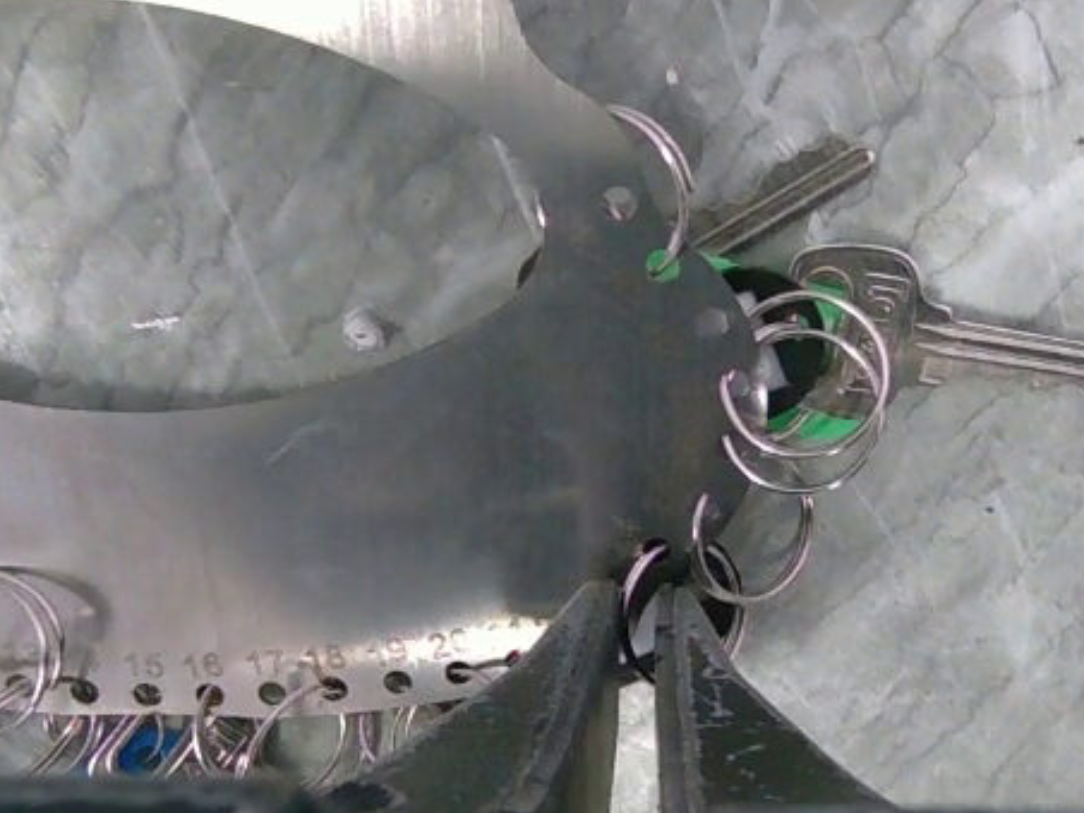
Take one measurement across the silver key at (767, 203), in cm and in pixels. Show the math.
Physical size ≈ 2.8 cm
Endpoints: (692, 244), (867, 149)
Size in pixels = sqrt((867 - 692)^2 + (244 - 149)^2) = 199 px
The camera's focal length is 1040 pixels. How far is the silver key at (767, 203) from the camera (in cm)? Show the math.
Distance from the camera = focal length * physical size / size in pixels = 1040 * 2.8 / 199 = 14.6 cm
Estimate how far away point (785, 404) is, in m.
0.154
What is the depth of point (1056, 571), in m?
0.166
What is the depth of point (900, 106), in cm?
14.5
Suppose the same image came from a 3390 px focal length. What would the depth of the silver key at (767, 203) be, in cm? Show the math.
Distance from the camera = focal length * physical size / size in pixels = 3390 * 2.8 / 199 = 47.7 cm
